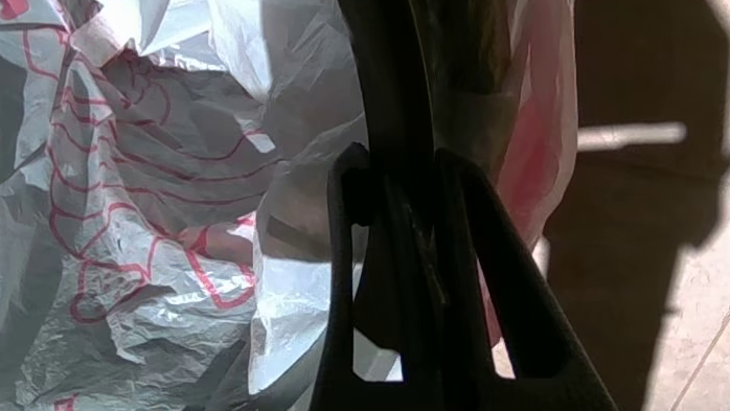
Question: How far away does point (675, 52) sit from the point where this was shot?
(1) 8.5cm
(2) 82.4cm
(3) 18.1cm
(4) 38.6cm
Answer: 4

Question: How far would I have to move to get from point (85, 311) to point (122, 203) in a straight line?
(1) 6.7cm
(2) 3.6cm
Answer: 2

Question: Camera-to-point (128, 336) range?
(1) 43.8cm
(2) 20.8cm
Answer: 2

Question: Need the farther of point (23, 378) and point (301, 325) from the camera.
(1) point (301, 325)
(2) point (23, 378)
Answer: 2

